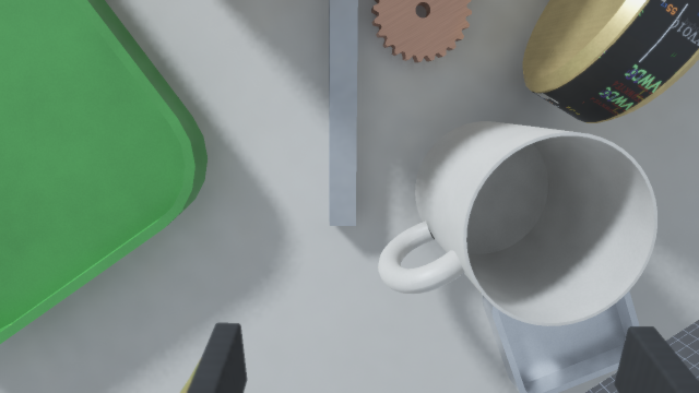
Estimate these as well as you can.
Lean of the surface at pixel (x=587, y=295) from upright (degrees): 0°
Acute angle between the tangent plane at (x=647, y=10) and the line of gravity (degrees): 73°
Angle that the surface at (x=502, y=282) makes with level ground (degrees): 90°
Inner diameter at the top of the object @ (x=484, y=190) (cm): 6.9cm
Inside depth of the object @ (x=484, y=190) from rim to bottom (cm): 8.4cm
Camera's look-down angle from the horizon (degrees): 78°
